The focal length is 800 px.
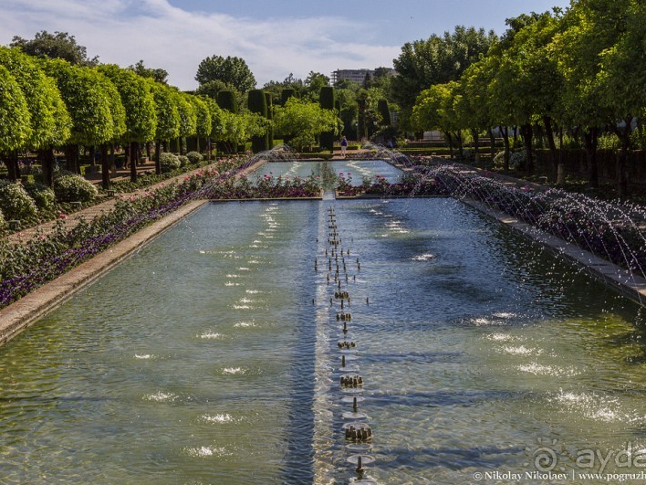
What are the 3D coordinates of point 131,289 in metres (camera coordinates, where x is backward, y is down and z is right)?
(-12.63, 0.75, -3.01)

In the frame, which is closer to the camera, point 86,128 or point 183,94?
point 86,128

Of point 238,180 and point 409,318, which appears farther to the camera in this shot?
point 238,180

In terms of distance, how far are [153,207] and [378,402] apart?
54.2 feet

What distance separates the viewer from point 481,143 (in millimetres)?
70603

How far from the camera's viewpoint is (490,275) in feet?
42.6

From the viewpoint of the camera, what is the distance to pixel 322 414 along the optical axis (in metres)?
7.00

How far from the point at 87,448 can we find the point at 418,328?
461 centimetres

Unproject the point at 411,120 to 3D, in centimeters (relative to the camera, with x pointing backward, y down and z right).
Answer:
(-6835, -1044, 752)

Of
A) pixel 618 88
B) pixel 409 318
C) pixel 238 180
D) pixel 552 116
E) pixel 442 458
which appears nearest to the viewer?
pixel 442 458

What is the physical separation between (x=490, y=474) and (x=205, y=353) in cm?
403

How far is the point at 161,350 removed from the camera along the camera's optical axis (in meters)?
9.07

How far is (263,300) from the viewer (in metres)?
11.5

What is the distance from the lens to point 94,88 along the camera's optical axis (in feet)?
92.7

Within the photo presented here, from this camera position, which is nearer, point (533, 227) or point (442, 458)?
point (442, 458)

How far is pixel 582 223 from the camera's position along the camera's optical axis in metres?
16.2

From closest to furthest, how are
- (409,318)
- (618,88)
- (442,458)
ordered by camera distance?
(442,458) < (409,318) < (618,88)

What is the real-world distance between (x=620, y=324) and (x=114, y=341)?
6.15 meters

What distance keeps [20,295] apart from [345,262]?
5.61 metres

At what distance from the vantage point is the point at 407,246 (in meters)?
16.3

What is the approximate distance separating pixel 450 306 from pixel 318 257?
472 cm

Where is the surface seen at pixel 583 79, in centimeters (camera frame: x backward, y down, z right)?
(-2122, -432, 692)

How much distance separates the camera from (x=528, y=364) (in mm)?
8248
